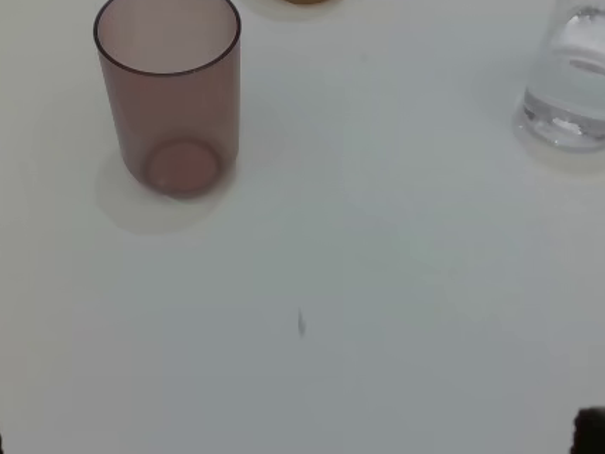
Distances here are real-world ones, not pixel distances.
spatial distance the spot at 366,187 to the spot at 115,113: 13.4 cm.
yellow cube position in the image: No yellow cube in view.
measured distance the mauve cup at 170,86 to the spot at 339,365: 14.3 cm.
